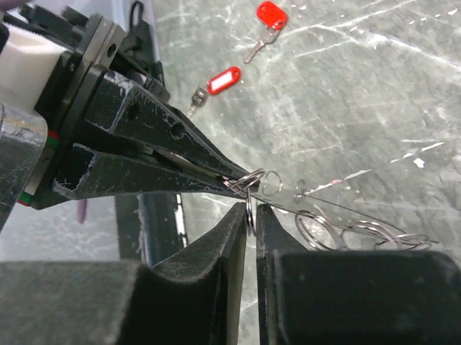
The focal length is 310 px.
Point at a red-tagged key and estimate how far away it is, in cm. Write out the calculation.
Pixel: (227, 78)
Endpoints: (208, 90), (241, 70)
Apparent size = sqrt((241 - 208)^2 + (90 - 70)^2) = 39 px
Actual size ≈ 4.8 cm
Distance = focal length * actual size / apparent size = 310 * 4.8 / 39 = 38.2 cm
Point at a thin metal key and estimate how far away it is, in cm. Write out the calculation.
Pixel: (270, 34)
Endpoints: (245, 58), (274, 29)
Apparent size = sqrt((274 - 245)^2 + (58 - 29)^2) = 41 px
Actual size ≈ 4.4 cm
Distance = focal length * actual size / apparent size = 310 * 4.4 / 41 = 33.3 cm
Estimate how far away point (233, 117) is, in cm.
35.7
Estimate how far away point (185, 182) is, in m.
0.17
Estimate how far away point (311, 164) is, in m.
0.30
